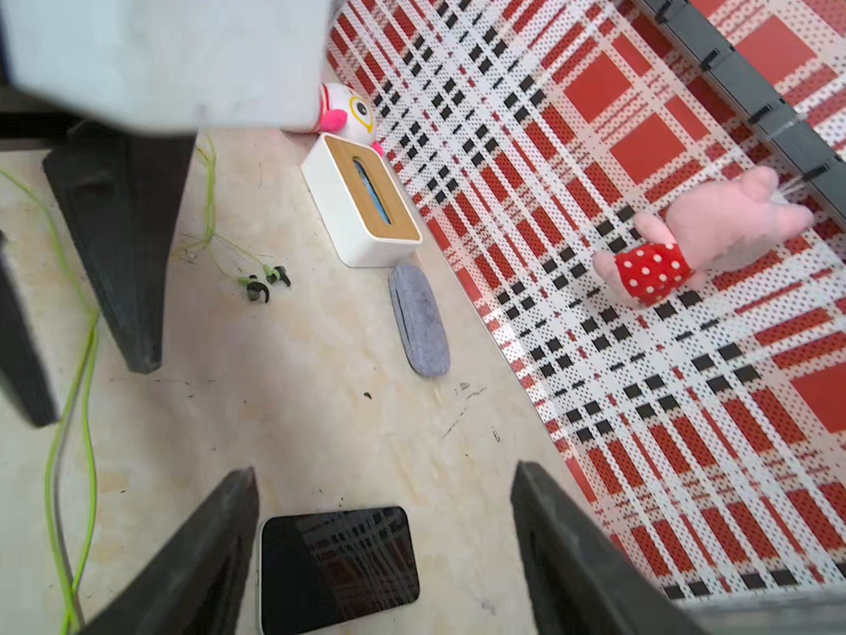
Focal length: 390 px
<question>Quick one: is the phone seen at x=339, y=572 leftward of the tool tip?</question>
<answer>yes</answer>
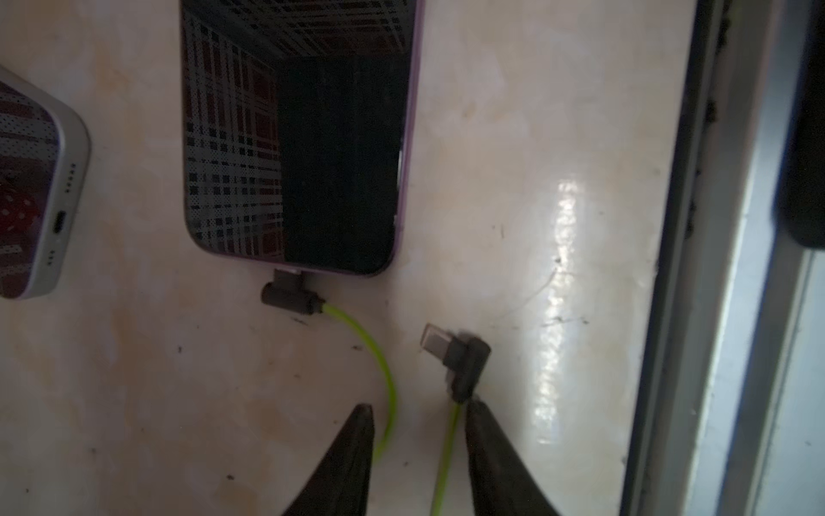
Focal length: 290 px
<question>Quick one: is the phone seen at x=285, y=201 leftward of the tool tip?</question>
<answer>yes</answer>
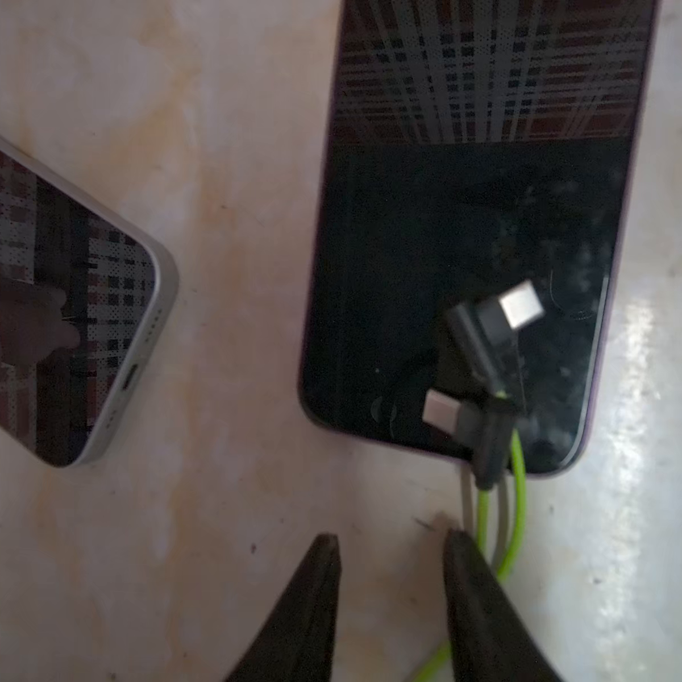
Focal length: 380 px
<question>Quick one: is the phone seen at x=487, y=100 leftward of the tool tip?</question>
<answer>no</answer>
